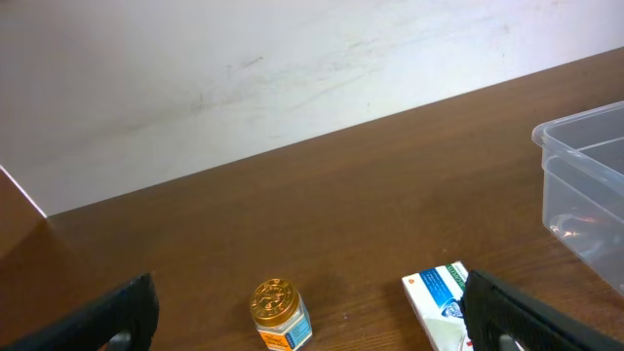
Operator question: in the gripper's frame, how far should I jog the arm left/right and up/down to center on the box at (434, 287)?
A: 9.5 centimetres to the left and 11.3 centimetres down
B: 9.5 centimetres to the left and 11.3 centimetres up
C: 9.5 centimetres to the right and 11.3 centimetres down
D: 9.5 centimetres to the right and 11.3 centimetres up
C
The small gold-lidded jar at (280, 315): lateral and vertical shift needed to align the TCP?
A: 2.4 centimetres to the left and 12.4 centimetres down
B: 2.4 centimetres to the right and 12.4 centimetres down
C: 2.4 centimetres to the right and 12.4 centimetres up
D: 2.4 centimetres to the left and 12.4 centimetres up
A
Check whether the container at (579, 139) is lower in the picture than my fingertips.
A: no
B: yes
A
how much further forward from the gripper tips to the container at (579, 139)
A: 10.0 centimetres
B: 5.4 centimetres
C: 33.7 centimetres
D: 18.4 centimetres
D
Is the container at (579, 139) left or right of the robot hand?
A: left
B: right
B
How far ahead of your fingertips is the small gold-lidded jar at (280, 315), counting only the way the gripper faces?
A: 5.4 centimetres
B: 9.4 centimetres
B
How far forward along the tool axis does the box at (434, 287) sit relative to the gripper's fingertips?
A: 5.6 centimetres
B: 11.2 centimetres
B
